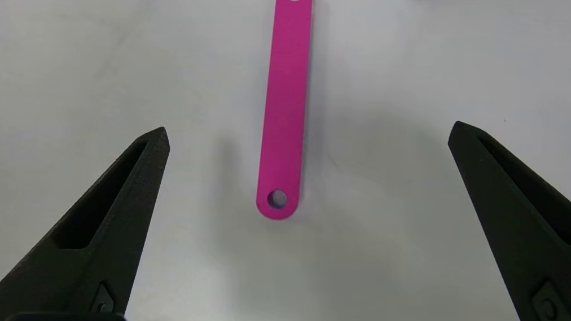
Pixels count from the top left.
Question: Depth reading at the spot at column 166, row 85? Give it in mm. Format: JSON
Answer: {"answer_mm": 197}

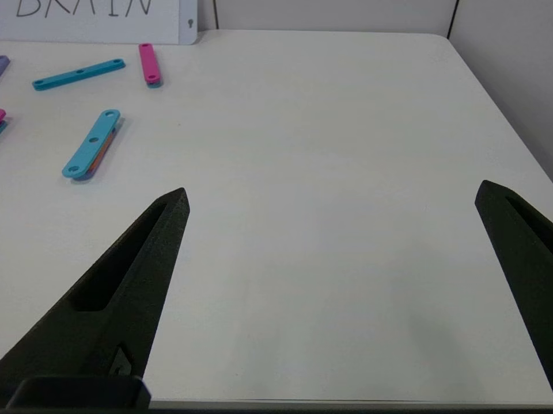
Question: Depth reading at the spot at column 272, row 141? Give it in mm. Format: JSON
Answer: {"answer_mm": 398}

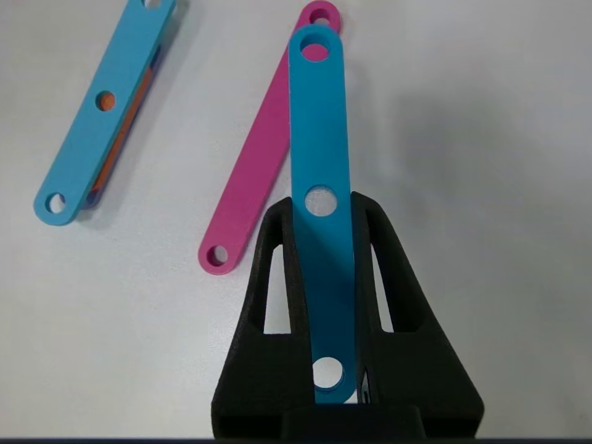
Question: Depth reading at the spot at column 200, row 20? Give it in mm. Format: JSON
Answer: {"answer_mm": 188}

